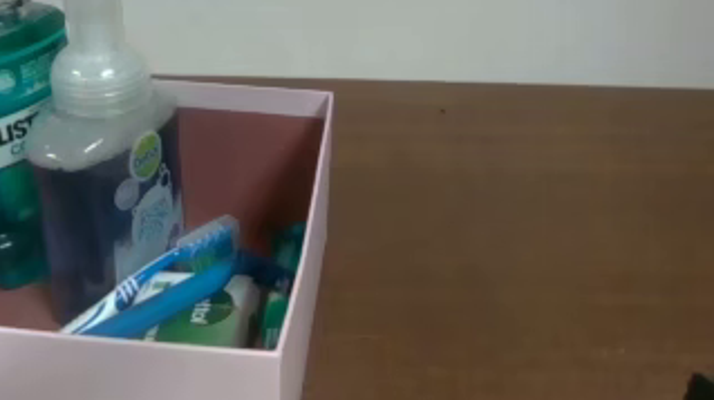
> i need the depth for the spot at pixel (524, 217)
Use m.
Roughly 0.457 m.
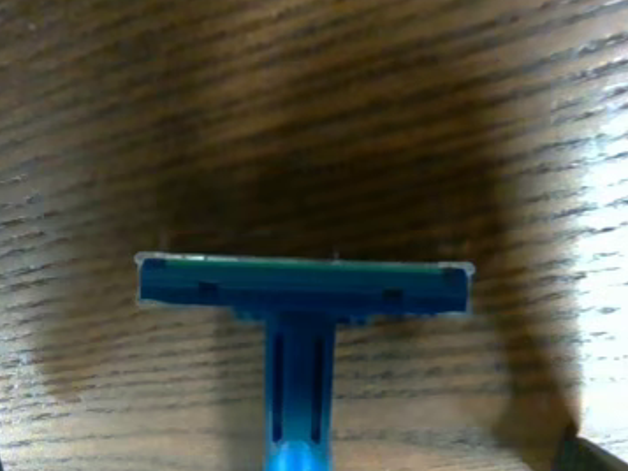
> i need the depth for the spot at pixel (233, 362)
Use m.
Roughly 0.092 m.
